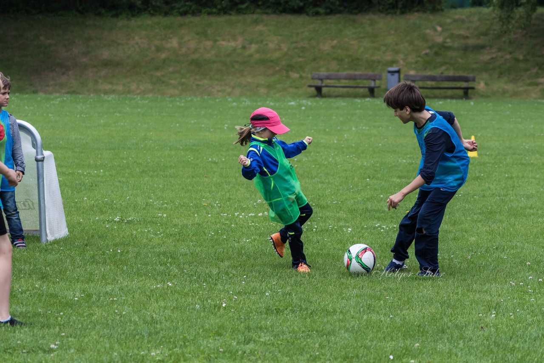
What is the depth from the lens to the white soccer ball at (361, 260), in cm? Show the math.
Edges: (343, 258), (376, 258)
Real size across the view ≈ 30.9 cm
Size in pixels = 376 - 343 = 33 px
Focal length ≈ 1320 px
Distance = focal length · real size / size in pixels = 1320 · 30.9 / 33 = 1236.0 cm
